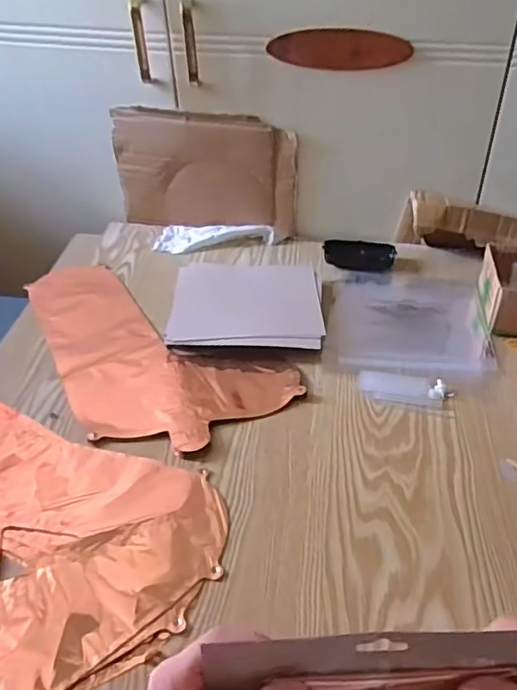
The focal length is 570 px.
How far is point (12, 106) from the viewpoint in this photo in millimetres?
1166

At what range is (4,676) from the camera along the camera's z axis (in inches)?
17.55

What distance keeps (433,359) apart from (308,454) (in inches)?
9.38

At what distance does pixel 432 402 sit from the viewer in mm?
662

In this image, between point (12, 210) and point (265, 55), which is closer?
point (265, 55)

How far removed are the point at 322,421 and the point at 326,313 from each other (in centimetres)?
20.8

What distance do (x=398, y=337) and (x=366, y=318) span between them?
54 millimetres

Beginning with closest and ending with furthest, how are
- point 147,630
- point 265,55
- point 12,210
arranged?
point 147,630
point 265,55
point 12,210

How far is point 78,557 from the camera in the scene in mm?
518

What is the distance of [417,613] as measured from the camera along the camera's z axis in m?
0.460

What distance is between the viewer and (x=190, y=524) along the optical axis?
54.2 centimetres

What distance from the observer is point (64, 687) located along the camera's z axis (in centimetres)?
43.5

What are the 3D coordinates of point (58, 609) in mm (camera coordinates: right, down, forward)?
(-165, 223, 481)

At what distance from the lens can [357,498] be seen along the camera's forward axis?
560 mm

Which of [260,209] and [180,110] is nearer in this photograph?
[180,110]

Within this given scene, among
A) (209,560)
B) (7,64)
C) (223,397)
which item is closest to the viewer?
(209,560)

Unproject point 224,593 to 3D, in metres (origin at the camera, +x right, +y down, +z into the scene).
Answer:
(-0.027, 0.217, 0.488)

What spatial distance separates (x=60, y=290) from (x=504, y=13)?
71.8 cm

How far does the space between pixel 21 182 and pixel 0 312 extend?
459 mm

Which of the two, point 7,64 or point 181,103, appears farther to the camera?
point 7,64

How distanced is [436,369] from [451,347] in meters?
0.054

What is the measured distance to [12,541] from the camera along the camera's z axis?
1.770 ft

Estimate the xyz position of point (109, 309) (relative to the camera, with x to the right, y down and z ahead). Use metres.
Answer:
(-0.202, -0.044, 0.831)
